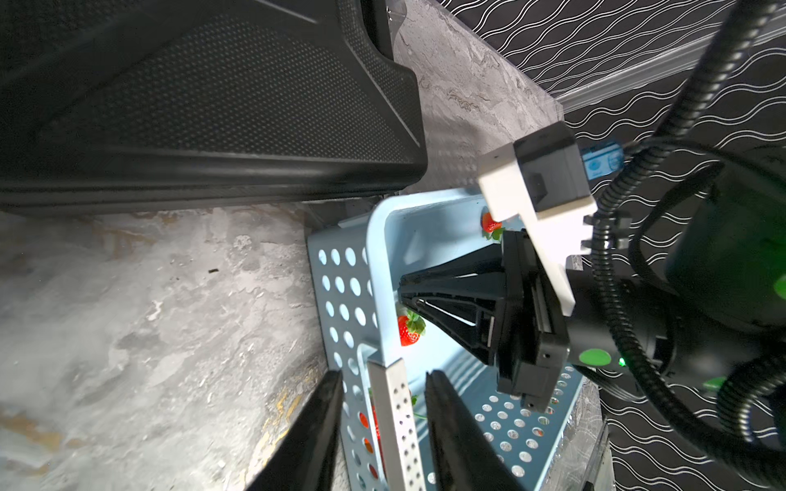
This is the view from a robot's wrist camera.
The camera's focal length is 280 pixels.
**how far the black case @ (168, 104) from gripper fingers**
approx. 11.4 centimetres

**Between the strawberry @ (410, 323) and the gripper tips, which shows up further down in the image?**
the gripper tips

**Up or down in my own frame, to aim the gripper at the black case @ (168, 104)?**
up

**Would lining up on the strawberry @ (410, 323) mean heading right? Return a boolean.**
true

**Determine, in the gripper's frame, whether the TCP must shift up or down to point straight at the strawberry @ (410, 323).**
down

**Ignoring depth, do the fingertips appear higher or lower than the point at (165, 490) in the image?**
higher

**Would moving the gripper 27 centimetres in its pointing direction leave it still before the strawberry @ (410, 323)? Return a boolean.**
false

